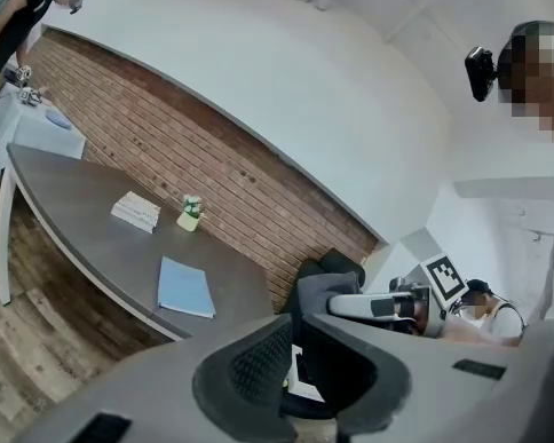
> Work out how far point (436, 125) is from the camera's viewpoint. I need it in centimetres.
I'd say 114.1 cm.
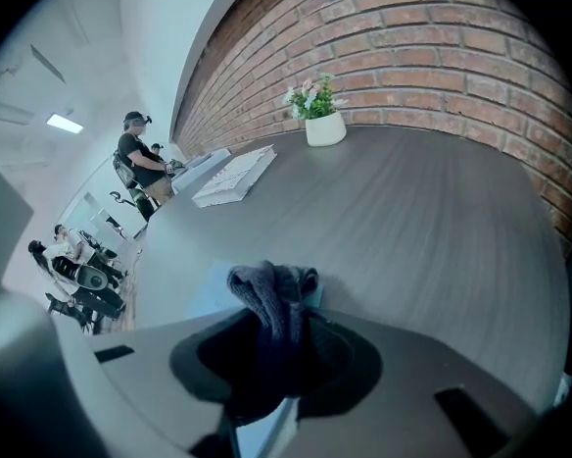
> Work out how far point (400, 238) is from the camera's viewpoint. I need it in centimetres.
I'd say 13.5 cm.
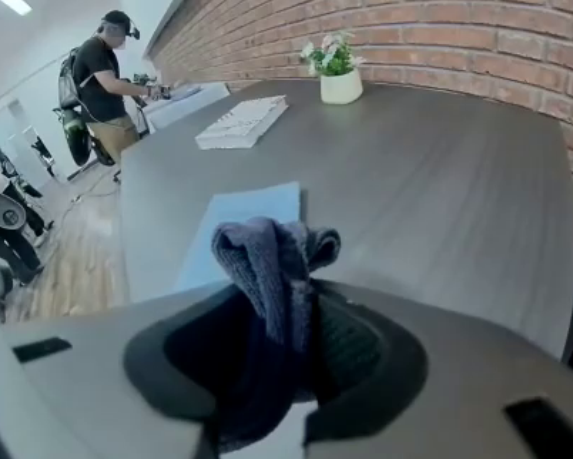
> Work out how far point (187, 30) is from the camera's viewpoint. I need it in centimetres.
I'd say 114.9 cm.
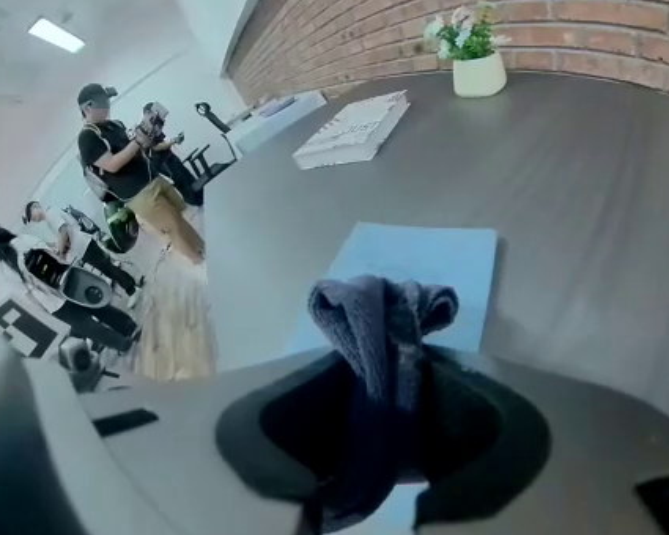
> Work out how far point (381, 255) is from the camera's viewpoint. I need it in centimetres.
I'd say 22.2 cm.
